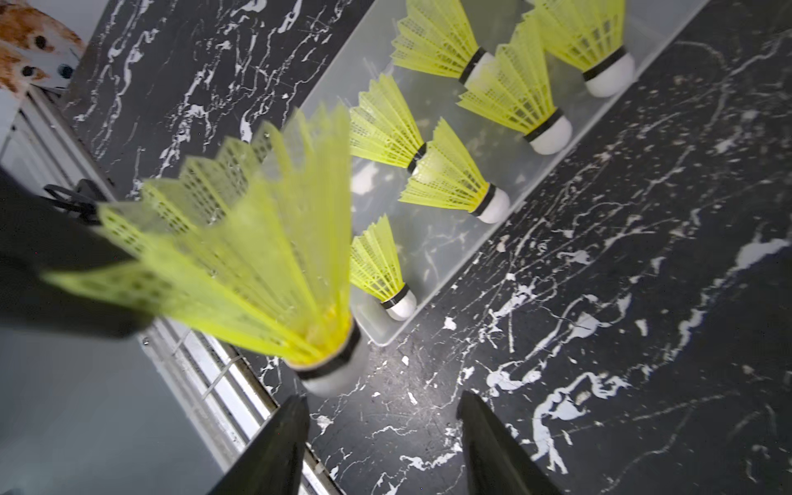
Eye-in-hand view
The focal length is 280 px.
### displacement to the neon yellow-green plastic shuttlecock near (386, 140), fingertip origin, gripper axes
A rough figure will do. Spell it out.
Left zero centimetres / up six centimetres / forward sixteen centimetres

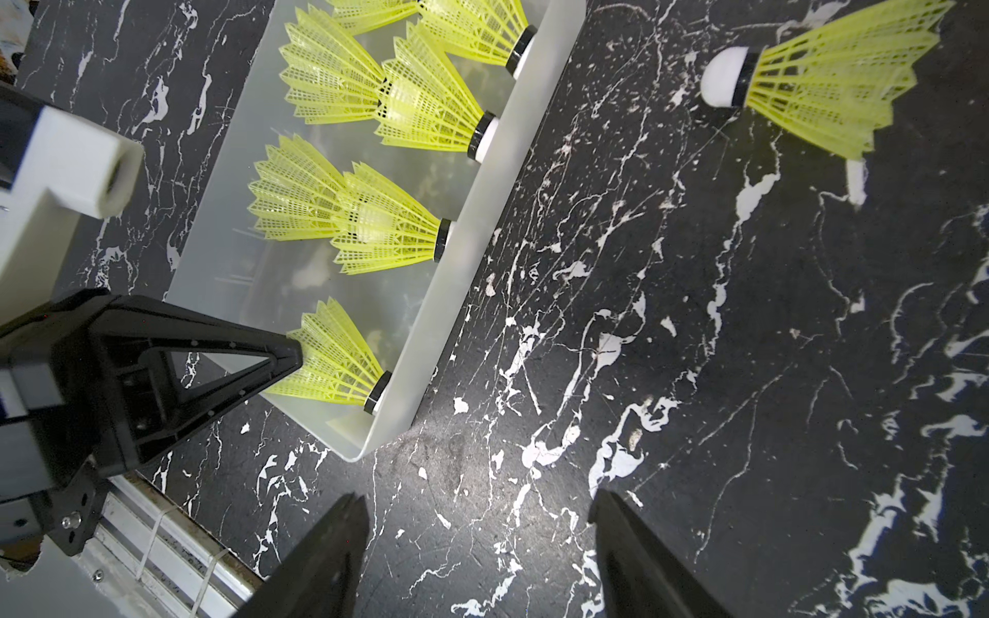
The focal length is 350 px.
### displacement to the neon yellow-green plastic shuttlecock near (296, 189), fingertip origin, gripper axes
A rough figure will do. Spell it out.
Left eleven centimetres / up six centimetres / forward sixteen centimetres

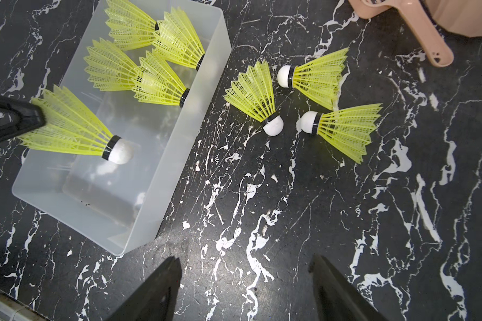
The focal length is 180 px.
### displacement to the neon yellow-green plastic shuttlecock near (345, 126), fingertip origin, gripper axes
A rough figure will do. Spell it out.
Right ten centimetres / up three centimetres / forward thirteen centimetres

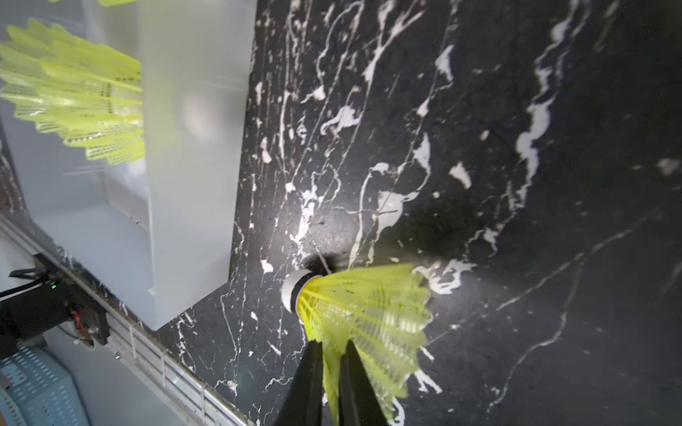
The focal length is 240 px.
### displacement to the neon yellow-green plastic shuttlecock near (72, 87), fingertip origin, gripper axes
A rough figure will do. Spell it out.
Left thirteen centimetres / up nine centimetres / forward seven centimetres

